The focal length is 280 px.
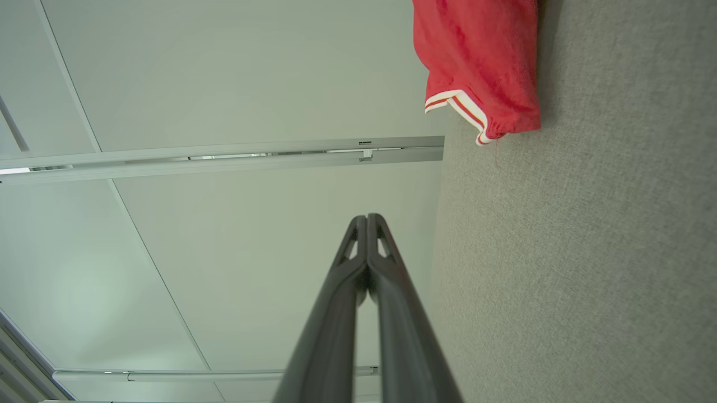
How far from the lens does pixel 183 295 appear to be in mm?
813

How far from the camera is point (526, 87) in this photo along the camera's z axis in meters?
0.162

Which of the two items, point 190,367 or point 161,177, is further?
point 190,367

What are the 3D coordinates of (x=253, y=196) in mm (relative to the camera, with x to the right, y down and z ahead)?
(-255, -12, 672)

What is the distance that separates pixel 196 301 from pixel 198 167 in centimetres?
43.9

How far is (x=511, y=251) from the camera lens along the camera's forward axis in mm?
208

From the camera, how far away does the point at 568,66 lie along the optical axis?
141 millimetres

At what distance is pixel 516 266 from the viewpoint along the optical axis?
20.3 cm

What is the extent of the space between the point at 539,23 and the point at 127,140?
2.487ft

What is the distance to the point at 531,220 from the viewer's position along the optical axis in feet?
0.598

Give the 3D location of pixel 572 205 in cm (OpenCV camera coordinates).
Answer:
(11.7, 0.3, 14.9)

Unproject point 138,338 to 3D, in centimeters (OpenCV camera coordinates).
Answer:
(-71.6, 44.7, 87.2)

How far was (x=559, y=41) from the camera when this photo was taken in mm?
144

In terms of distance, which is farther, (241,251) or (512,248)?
(241,251)

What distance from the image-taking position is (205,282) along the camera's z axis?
0.792m

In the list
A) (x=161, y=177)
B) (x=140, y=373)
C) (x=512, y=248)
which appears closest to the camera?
(x=512, y=248)

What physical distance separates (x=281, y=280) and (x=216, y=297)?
210 millimetres

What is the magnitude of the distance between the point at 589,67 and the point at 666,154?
5.4 centimetres

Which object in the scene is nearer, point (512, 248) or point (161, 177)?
point (512, 248)

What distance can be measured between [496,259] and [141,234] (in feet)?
2.730

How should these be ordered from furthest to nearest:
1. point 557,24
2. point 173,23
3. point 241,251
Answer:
1. point 241,251
2. point 173,23
3. point 557,24

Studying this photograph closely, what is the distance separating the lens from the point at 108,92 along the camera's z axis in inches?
21.66

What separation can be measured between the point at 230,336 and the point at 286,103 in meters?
0.761
